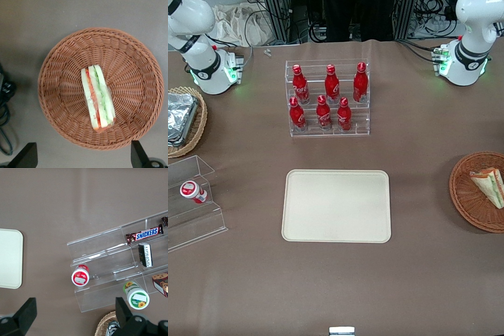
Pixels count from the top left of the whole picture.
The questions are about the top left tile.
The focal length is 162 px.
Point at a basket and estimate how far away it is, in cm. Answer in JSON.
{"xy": [56, 90], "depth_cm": 41.5}
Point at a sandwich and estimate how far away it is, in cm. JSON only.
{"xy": [97, 98], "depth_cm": 33.4}
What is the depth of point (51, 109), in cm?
40.0
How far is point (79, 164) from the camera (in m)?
0.487
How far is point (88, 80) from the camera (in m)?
0.361
